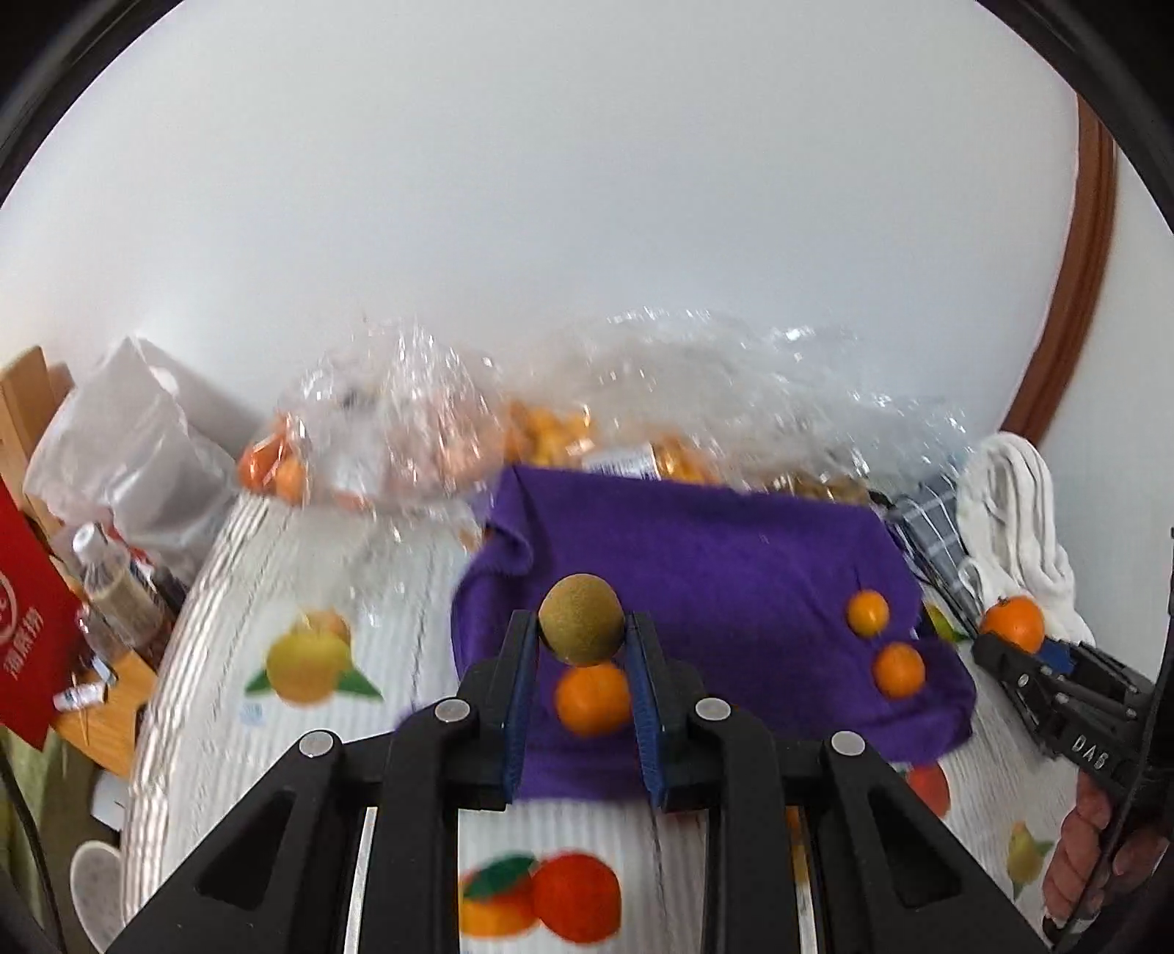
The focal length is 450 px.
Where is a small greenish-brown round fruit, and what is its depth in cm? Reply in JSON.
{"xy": [580, 614], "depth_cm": 11.5}
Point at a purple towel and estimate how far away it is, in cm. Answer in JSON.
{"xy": [748, 584], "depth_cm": 31.1}
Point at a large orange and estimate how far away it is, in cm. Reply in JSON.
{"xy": [577, 889], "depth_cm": 15.7}
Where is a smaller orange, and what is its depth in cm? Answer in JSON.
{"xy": [899, 667], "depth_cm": 23.7}
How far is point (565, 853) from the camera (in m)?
0.171
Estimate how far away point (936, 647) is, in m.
0.250
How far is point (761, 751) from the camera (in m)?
0.063
